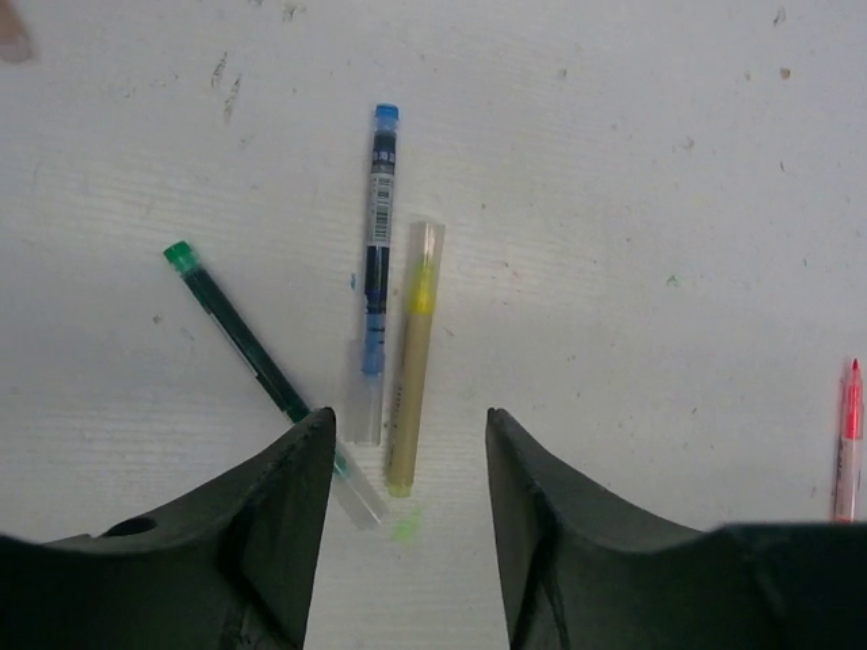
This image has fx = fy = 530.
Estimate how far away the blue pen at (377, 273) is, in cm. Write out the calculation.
Actual size ≈ 14.2 cm
Endpoints: (362, 443), (393, 106)
Size in the image = √((393 - 362)² + (443 - 106)²) = 338 px
Distance from the camera = focal length · actual size / size in the image = 530 · 14.2 / 338 = 22.3 cm
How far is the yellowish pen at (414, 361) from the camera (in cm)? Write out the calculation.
Actual size ≈ 12.0 cm
Endpoints: (401, 497), (428, 222)
Size in the image = √((428 - 401)² + (497 - 222)²) = 276 px
Distance from the camera = focal length · actual size / size in the image = 530 · 12.0 / 276 = 23.0 cm
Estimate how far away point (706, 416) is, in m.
0.277
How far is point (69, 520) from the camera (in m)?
0.203
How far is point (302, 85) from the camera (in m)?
0.210
